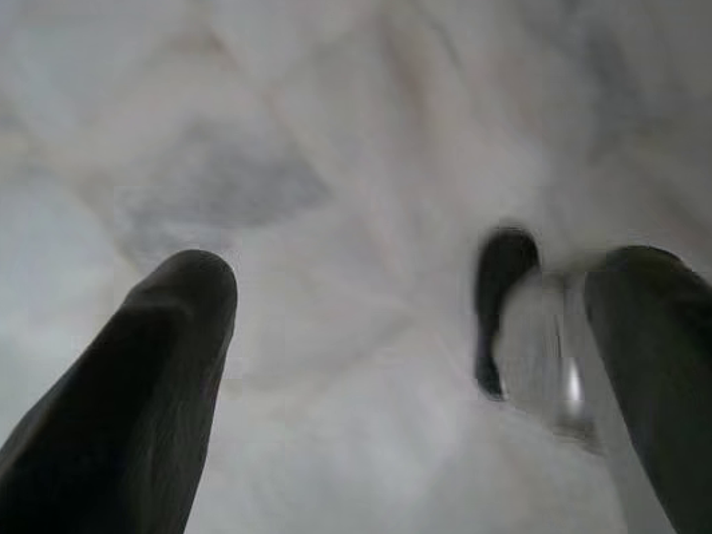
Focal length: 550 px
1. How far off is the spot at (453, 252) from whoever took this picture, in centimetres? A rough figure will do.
57 centimeters
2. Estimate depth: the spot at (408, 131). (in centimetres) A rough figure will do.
56 centimeters
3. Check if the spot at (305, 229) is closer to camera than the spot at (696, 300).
nope
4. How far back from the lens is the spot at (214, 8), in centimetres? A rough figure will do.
57 centimeters
